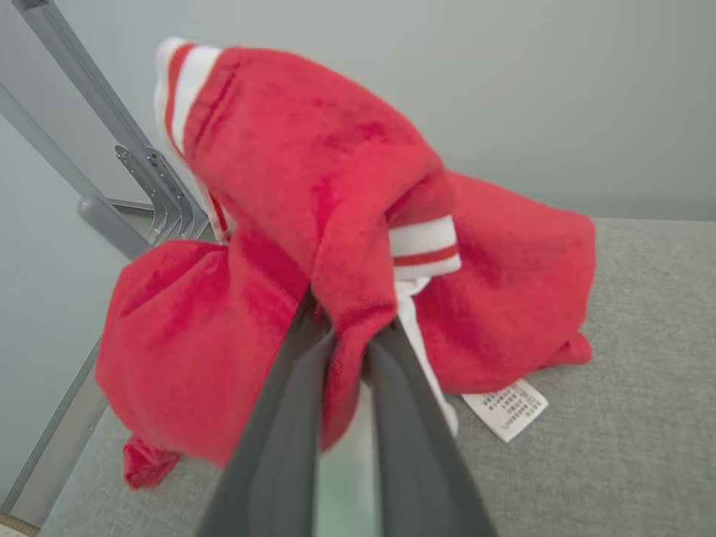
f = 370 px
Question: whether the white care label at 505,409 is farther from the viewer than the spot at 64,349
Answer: no

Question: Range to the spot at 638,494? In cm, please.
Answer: about 13.3cm

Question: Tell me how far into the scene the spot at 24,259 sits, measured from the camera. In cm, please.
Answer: about 45.1cm

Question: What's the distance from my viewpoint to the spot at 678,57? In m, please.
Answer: about 0.345m

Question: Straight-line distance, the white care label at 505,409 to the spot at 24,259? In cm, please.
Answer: about 59.4cm

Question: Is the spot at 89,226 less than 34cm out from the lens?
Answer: no

